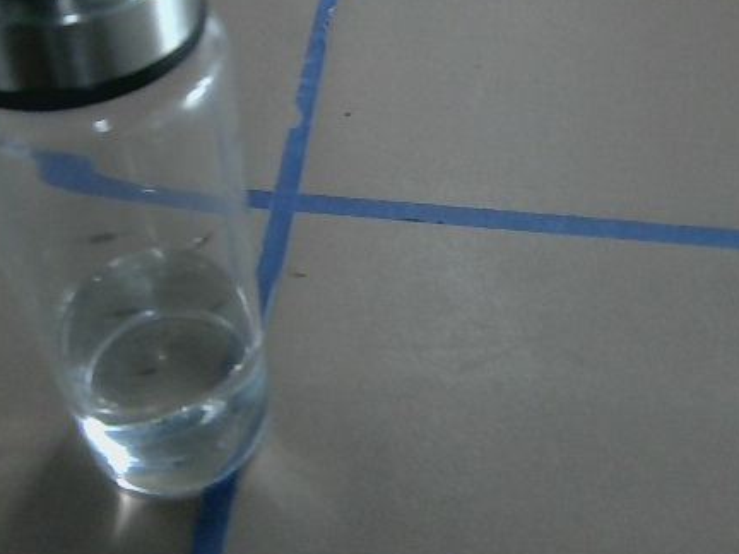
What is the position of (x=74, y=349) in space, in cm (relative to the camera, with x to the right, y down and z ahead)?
(-7.3, 1.8, 19.5)

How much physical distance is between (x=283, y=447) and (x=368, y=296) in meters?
0.07

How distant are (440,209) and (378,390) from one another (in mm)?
89

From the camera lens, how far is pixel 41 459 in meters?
0.25

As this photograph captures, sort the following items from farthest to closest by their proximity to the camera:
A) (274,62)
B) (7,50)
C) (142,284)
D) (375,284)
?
(274,62) > (375,284) > (142,284) > (7,50)

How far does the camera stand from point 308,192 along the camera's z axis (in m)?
0.33

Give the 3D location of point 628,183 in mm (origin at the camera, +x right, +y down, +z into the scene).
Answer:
(111, -40, 341)

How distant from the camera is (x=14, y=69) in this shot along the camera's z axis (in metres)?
0.14

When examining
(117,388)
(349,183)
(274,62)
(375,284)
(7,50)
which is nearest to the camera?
(7,50)

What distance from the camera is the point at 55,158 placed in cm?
15.2

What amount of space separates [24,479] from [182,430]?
0.06 metres

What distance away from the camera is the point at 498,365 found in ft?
0.92

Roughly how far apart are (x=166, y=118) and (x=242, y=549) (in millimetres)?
137

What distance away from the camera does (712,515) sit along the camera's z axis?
0.830 ft

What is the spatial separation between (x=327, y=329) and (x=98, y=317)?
0.366 feet

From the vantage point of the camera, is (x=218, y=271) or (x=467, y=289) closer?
(x=218, y=271)

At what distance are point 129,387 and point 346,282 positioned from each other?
0.368 ft

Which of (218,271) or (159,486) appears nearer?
(218,271)

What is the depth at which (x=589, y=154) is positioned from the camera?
35.1 cm

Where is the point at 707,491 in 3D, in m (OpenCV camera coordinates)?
(0.106, 0.067, 0.258)

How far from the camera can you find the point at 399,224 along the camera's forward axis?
320 mm

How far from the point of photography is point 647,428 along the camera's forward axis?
0.27m

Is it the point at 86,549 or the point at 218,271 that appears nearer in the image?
the point at 218,271
